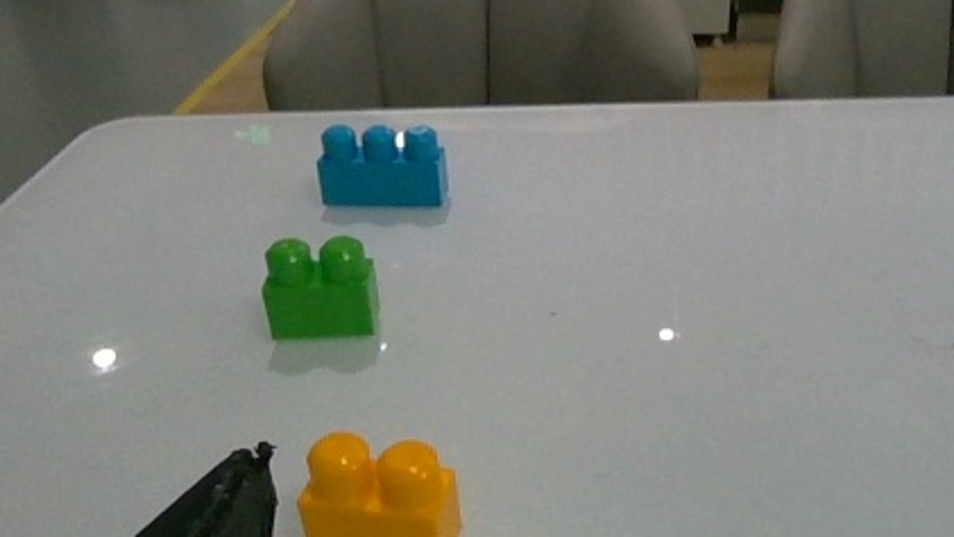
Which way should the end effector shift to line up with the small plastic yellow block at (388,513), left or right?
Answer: left
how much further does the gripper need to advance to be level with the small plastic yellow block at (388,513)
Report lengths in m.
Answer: 0.198
